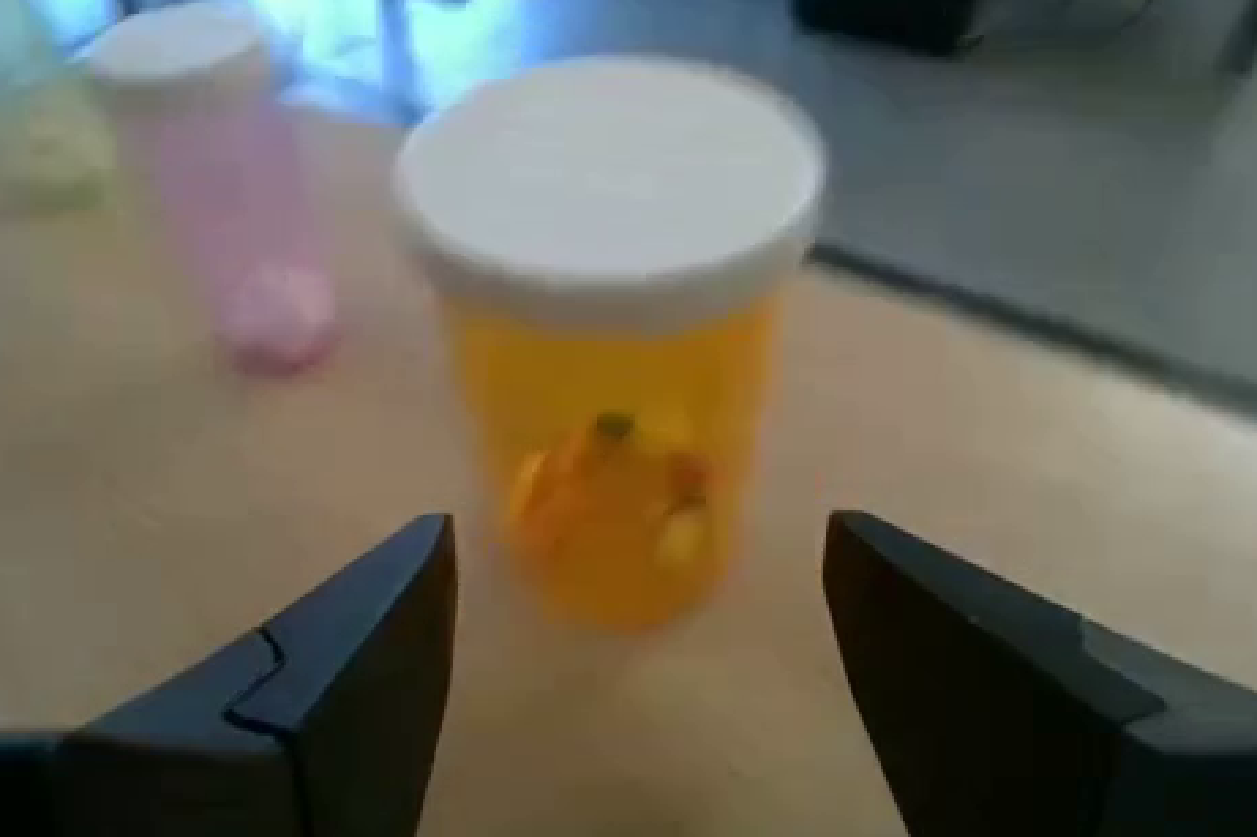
Which direction should the pink bottle seen at column 181, row 58 be nudged, right or left, to bring it sideways toward the yellowish bottle seen at column 612, row 186 in the picture? Format: JSON -> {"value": "right"}
If you read the image row by row starting at the bottom edge, which of the yellowish bottle seen at column 612, row 186 or the pink bottle seen at column 181, row 58 comes up first? Format: JSON -> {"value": "the yellowish bottle"}
If the image were rotated 180 degrees in its own plane, which side of the yellowish bottle seen at column 612, row 186 would the pink bottle seen at column 181, row 58 be on, right or left? Format: JSON -> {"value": "right"}
